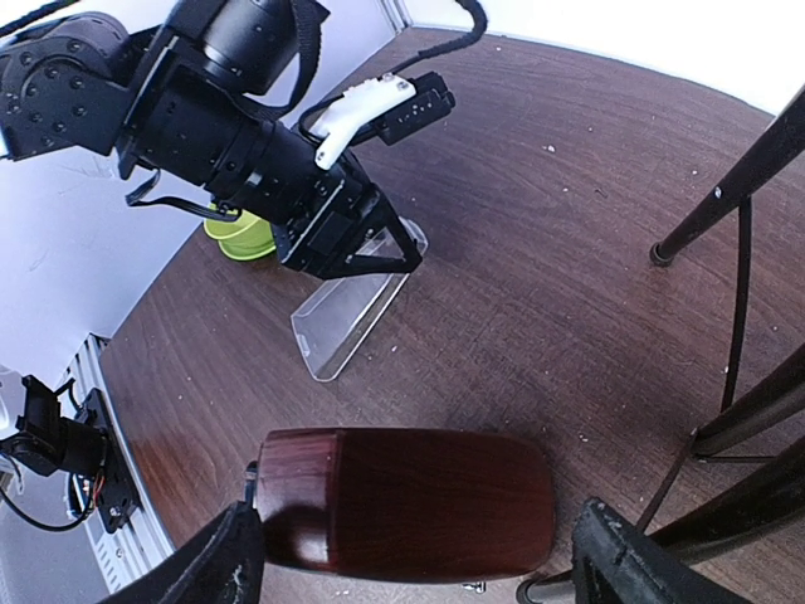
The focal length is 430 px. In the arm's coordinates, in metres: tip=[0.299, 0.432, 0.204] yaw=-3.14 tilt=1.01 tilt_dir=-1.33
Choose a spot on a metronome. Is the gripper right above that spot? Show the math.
Metronome: at (403, 498)
Where the gripper would land: (450, 529)
Gap right in the image ≈ -0.008 m
Gap up in the image ≈ 0.008 m
Image right, in the arm's axes = (cos(yaw), sin(yaw)) = (cos(-3.14), sin(-3.14)) = (-1.000, -0.002)
Image up, in the arm's axes = (-sin(yaw), cos(yaw)) = (0.002, -1.000)
Move = gap right × image right + gap up × image up = -0.008 × (-1.000, -0.002) + 0.008 × (0.002, -1.000) = (0.008, -0.008) m
New position = tip + move = (0.299, 0.432) + (0.008, -0.008) = (0.307, 0.424) m
Length of the move = √(0.008² + (-0.008)²) = 0.011 m
Lined up (within 0.02 m)? 0.011 < 0.02, so yes
